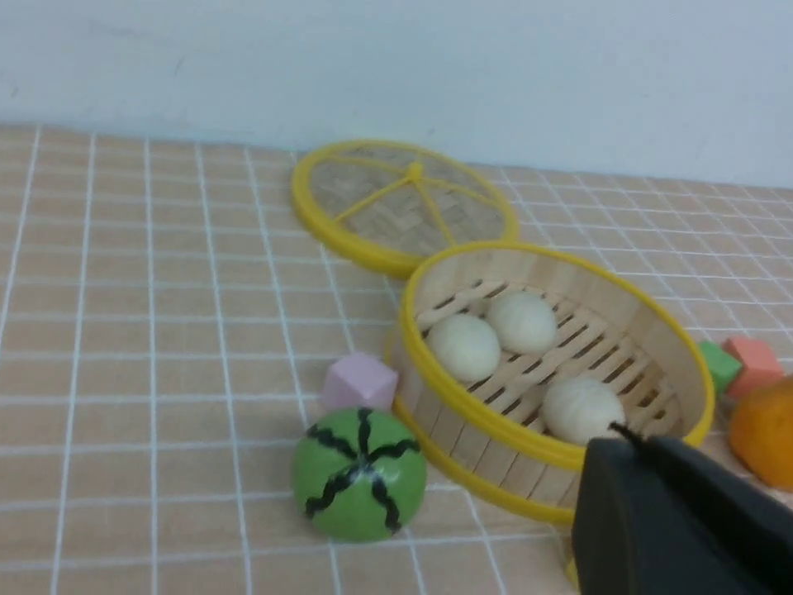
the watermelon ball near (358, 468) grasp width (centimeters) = 7.2
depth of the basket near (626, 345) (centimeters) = 58.1
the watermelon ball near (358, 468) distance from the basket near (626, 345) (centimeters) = 29.5
